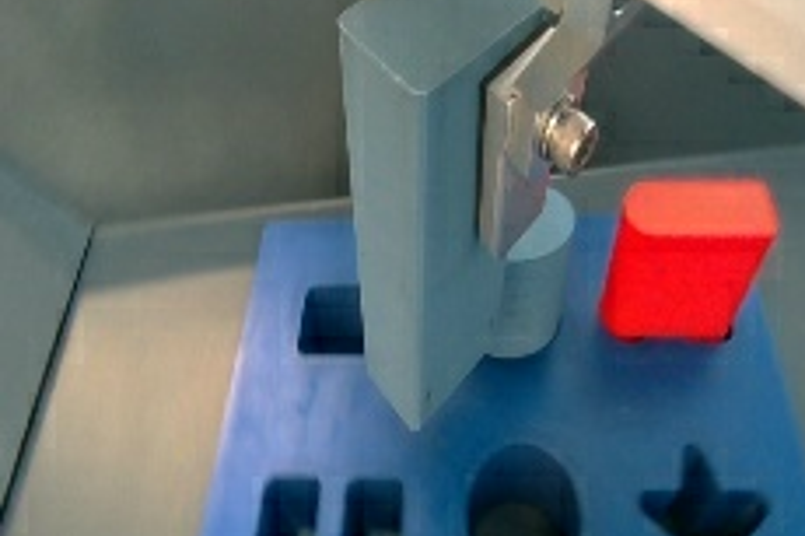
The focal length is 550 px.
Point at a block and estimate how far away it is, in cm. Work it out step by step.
Position in the image: (687, 253)
Edges: (614, 259), (761, 259)
Span in the image = 761 - 614 = 147 px
Actual span: about 5.2 cm
Depth = focal length * actual span / span in the image = 550 * 5.2 / 147 = 19.5 cm
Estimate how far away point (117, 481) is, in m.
0.269
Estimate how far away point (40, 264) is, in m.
0.315
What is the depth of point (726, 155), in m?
0.343
